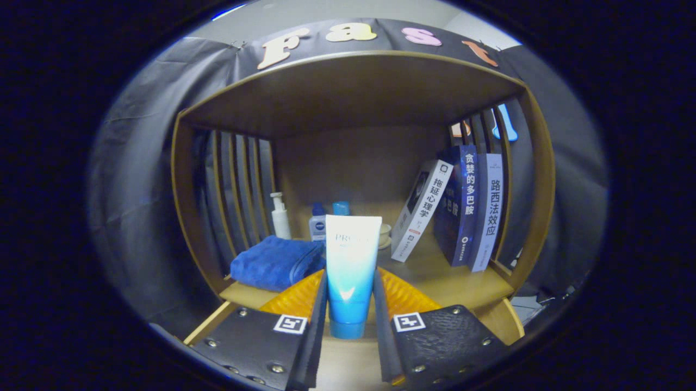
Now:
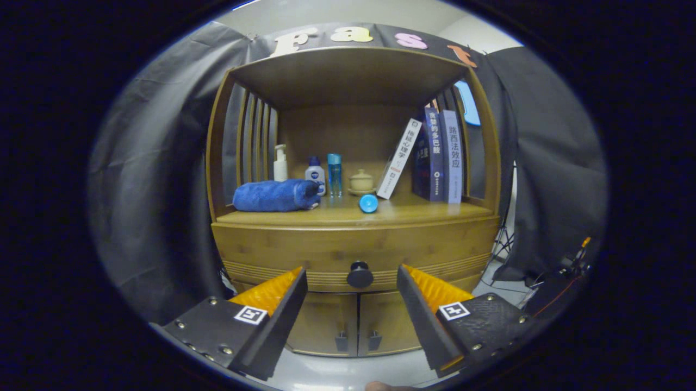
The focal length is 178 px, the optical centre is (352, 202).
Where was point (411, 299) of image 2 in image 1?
on the gripper
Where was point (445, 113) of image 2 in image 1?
[488, 157]
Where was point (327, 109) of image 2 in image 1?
[330, 135]
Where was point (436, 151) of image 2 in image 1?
[468, 211]
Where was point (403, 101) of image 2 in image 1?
[426, 120]
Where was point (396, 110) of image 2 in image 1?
[417, 132]
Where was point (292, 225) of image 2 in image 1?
hidden
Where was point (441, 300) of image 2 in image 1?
on the gripper
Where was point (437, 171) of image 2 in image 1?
[466, 236]
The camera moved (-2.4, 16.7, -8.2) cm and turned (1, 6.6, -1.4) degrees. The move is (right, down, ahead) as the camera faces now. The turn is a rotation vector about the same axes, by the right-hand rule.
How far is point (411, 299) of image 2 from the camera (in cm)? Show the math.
Same point in image 1: it moves with the camera, so can't triangulate
Depth by eye ≈ 10.2 cm
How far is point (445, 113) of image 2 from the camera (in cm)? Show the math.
Same point in image 1: (488, 157)
Lens distortion: too large to triangulate
Depth by eye ≈ 32.3 cm
